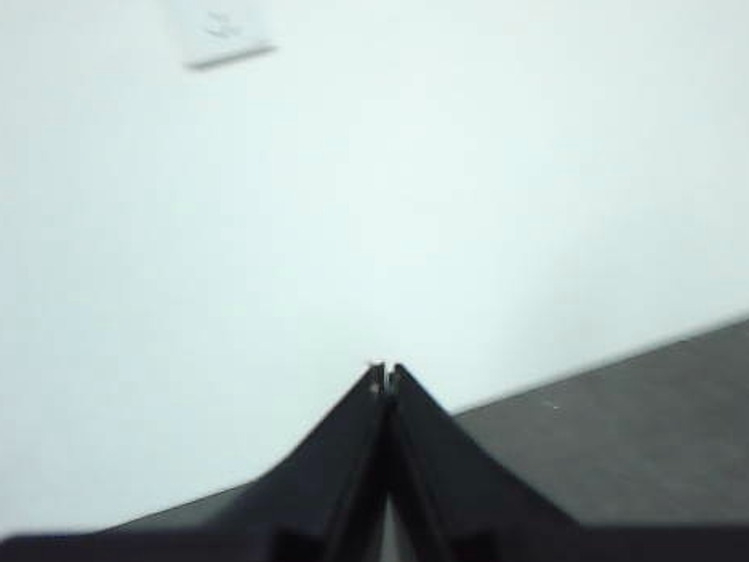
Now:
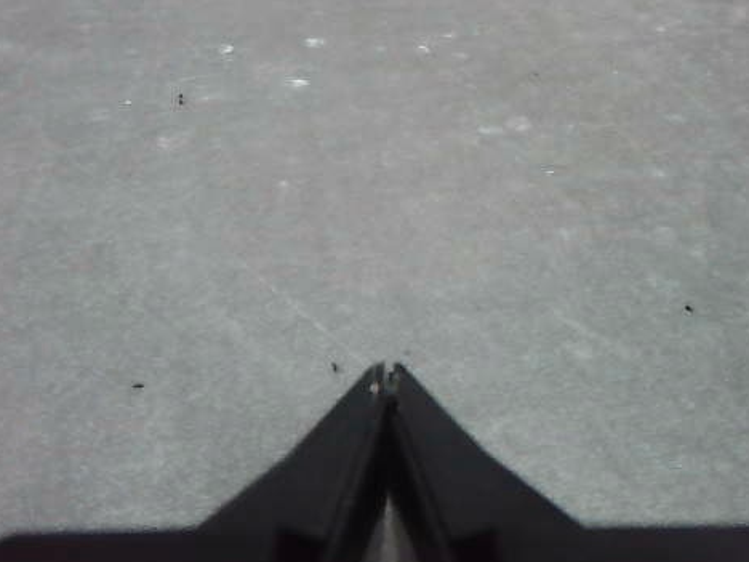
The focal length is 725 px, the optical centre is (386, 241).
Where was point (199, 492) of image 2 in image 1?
out of view
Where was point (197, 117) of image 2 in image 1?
out of view
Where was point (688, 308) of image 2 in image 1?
out of view
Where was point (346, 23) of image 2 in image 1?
hidden
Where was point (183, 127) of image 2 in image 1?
out of view
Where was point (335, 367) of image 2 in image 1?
out of view
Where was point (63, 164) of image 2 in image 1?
out of view
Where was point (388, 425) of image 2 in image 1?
on the gripper
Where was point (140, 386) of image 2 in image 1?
out of view
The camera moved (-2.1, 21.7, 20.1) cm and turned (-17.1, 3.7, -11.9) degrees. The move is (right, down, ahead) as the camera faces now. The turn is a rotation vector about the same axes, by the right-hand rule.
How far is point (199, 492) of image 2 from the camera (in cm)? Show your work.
Same point in image 1: out of view, so can't triangulate
Depth by eye ≈ 23.2 cm
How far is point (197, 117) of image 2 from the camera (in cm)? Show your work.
Same point in image 1: out of view, so can't triangulate
Depth by eye ≈ 44.3 cm
